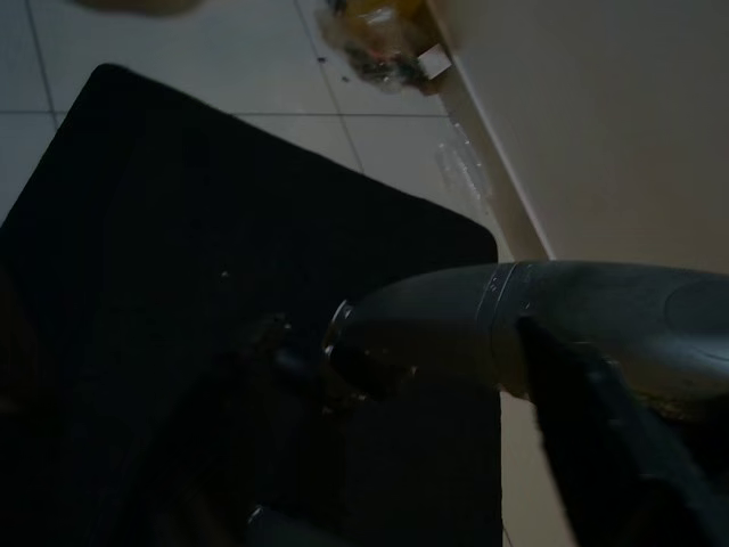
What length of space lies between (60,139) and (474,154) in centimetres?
88.5

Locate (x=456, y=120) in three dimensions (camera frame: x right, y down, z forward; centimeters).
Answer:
(22.9, -39.6, 118.2)

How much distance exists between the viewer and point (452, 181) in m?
1.082

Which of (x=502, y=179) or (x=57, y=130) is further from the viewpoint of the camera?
(x=502, y=179)

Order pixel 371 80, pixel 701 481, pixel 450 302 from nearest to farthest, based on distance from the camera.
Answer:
1. pixel 701 481
2. pixel 450 302
3. pixel 371 80

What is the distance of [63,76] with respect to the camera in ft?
2.421

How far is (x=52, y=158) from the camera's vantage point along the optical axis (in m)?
0.678

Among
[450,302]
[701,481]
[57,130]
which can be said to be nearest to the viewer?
[701,481]

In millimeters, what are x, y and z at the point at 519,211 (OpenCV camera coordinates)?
(367, -150, 1104)

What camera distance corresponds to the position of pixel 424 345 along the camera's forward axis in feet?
1.024

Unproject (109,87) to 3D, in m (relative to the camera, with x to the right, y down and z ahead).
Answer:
(-0.434, -0.314, 0.764)

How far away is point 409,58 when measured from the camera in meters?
1.139

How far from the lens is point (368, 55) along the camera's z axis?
42.56 inches

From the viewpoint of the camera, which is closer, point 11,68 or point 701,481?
point 701,481

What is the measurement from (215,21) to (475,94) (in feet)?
2.020

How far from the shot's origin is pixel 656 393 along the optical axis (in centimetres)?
17.4

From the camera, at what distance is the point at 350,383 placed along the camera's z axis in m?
0.464

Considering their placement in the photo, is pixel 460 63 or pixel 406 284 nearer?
pixel 406 284

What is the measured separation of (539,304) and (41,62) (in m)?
0.869

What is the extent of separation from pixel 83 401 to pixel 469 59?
108.0cm

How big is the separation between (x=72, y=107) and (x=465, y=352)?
757mm

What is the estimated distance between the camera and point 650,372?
18.6 centimetres

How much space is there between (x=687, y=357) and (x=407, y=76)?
107.1 centimetres
